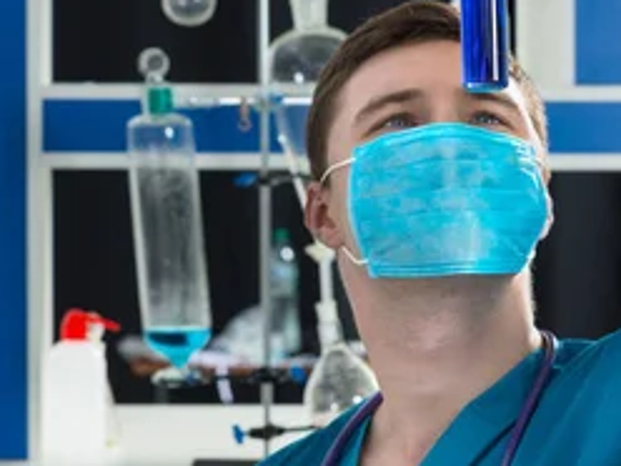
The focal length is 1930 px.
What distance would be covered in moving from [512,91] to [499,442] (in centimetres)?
29

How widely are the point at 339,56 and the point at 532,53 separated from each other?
1.26m

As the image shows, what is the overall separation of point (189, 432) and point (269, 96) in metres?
0.60

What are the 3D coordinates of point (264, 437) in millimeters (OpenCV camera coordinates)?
(-61, 268, 2548)

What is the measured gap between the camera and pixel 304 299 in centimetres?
512

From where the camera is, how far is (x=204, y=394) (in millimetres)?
4868

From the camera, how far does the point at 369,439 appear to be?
1658 mm

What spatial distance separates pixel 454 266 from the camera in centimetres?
150

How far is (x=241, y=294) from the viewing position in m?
5.07

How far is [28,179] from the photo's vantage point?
2.65 metres

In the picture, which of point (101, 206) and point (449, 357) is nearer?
point (449, 357)

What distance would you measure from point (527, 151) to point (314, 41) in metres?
1.27

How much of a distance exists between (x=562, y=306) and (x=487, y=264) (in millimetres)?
3749

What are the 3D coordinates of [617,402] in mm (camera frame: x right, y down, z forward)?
(225, 124, 1438)

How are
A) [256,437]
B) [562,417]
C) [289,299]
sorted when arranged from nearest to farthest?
[562,417] → [256,437] → [289,299]

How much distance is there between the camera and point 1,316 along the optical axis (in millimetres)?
2683

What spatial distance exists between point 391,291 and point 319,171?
7.2 inches

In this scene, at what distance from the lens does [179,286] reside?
2781 millimetres

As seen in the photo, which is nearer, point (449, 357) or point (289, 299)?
point (449, 357)

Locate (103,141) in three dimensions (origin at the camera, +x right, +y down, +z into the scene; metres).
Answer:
(-0.29, -0.13, 2.68)

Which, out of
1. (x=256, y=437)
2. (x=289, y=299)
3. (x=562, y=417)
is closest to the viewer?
(x=562, y=417)

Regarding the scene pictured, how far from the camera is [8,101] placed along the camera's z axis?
2.66 metres

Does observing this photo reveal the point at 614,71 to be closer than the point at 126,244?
Yes
